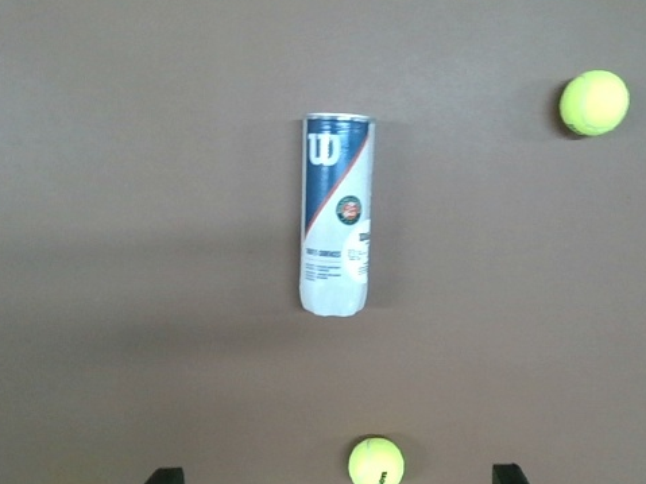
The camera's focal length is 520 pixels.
Which way does the can near (336, 139) slide in the picture if it's pulled toward the yellow-green ball near (594, 103), left or right?
right
Spin the picture a full turn in its own plane. Which side of the yellow-green ball near (594, 103) is the can near (336, 139) on then, left or right?
left
